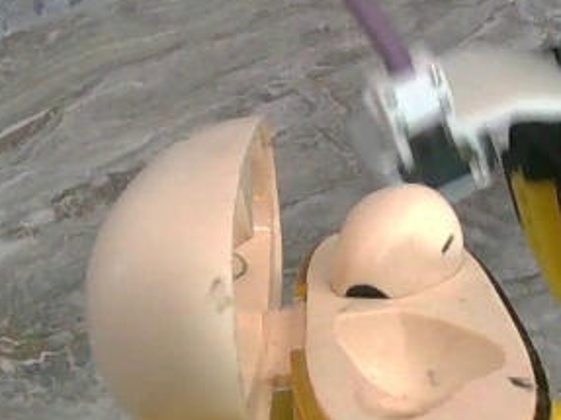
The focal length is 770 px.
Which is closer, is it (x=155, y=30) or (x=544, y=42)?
(x=544, y=42)

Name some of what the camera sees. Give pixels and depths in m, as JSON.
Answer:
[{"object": "lid", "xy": [169, 286], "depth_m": 0.059}]

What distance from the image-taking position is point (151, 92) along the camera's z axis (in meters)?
0.515

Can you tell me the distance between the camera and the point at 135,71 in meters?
0.538

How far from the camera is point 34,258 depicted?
1.326 ft

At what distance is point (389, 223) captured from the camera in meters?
0.069

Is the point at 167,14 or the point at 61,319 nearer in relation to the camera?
the point at 61,319

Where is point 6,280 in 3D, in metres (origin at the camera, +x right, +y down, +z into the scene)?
(-0.131, 0.033, 0.395)

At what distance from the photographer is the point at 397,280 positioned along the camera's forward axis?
69 millimetres

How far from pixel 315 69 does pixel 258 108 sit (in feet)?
0.197

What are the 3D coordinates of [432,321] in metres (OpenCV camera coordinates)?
(0.013, 0.009, 0.064)

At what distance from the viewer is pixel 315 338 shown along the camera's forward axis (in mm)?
64

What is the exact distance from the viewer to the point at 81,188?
1.458 feet

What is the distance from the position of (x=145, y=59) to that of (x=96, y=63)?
3.3cm

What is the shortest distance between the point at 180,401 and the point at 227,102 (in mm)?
450

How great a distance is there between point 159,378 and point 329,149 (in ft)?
1.321

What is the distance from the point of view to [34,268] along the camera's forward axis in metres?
0.399

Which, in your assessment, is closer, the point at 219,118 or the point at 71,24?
the point at 219,118
